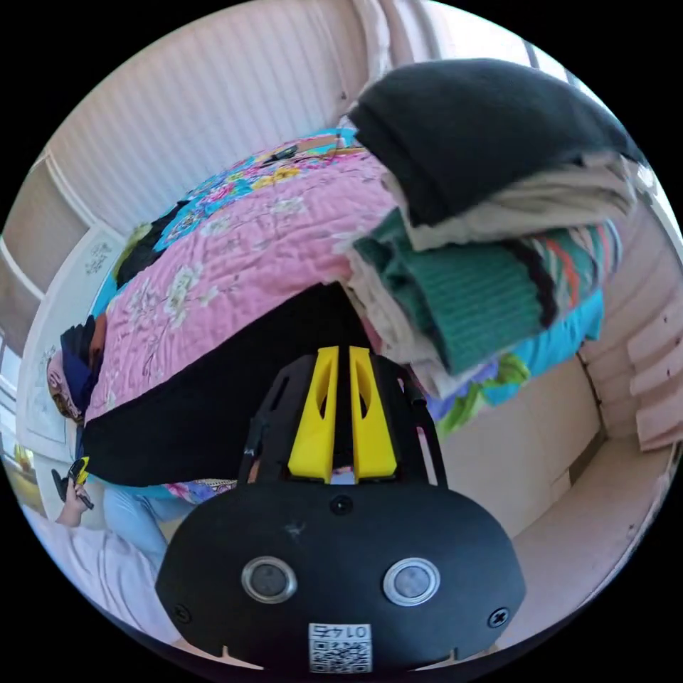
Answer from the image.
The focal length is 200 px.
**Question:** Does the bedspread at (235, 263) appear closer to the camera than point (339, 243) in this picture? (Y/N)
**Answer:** N.

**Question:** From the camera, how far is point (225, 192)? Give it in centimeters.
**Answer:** Its depth is about 65.1 centimeters.

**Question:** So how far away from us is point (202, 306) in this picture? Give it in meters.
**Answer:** Somewhere near 0.327 meters.

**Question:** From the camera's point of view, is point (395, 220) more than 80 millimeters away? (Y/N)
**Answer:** Y.

